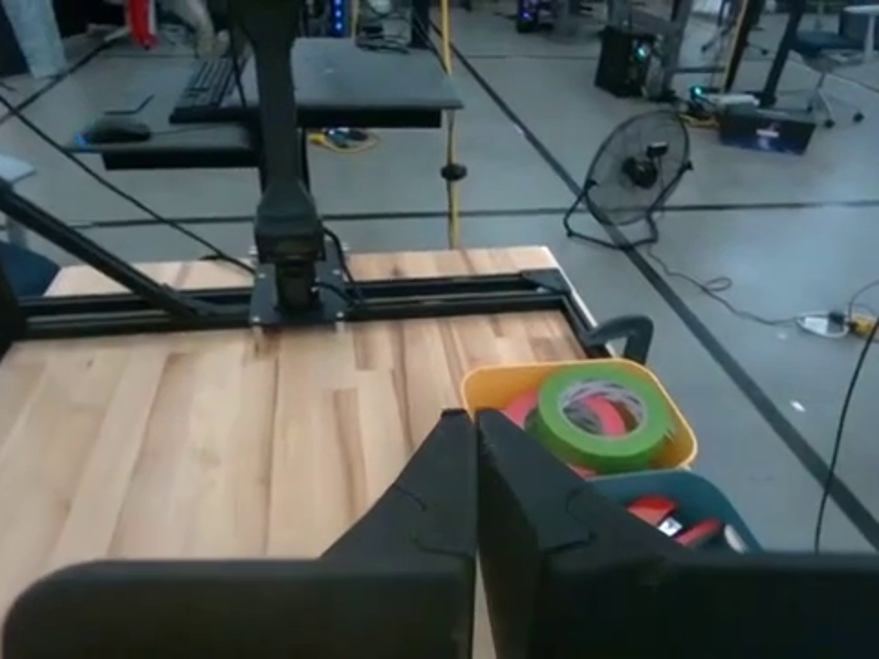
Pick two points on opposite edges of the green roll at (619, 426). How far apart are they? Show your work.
Physical span ~ 12.0 cm
Opposite edges: (539, 393), (663, 444)
Span in pixels = sqrt((663 - 539)**2 + (444 - 393)**2) = 134 px
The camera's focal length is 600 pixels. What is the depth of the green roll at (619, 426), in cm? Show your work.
Depth = focal length * physical span / span in pixels = 600 * 12.0 / 134 = 53.7 cm
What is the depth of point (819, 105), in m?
4.40
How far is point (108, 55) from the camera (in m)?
5.45
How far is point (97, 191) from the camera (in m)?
3.15
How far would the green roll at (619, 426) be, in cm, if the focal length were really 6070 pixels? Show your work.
Depth = focal length * physical span / span in pixels = 6070 * 12.0 / 134 = 543.6 cm
